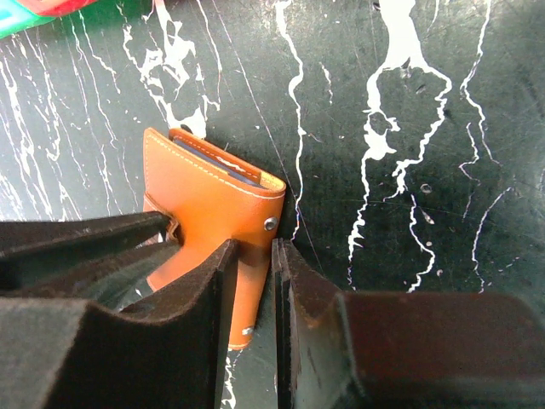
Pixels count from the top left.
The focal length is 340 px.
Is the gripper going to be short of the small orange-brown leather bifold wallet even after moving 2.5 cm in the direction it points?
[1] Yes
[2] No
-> 2
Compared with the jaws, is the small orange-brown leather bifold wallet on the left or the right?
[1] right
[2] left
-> 2
